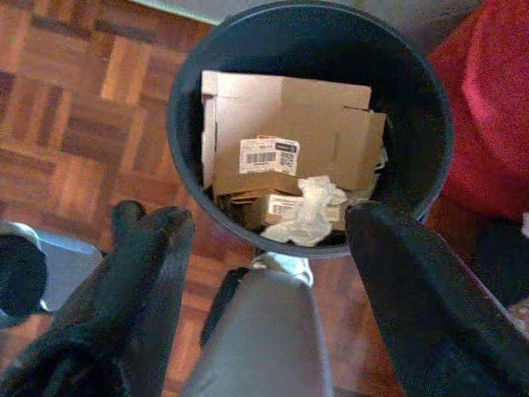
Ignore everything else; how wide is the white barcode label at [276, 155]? 4.2 cm
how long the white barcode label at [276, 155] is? 7.4 cm
